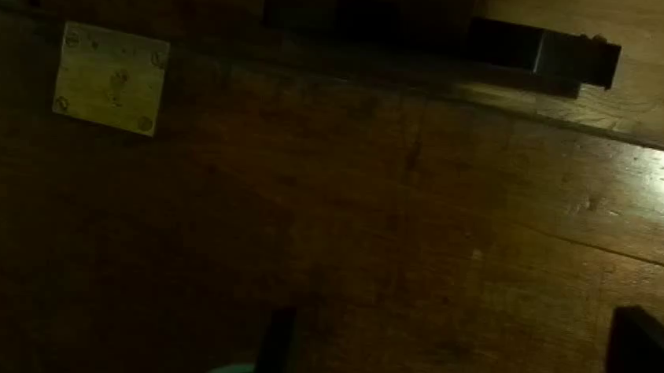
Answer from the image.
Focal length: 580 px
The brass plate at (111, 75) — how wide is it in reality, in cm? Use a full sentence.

The width across the brass plate at (111, 75) works out to 7.8 cm.

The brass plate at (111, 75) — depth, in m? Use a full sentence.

Relative to the camera, the brass plate at (111, 75) sits at a depth of 0.411 m.

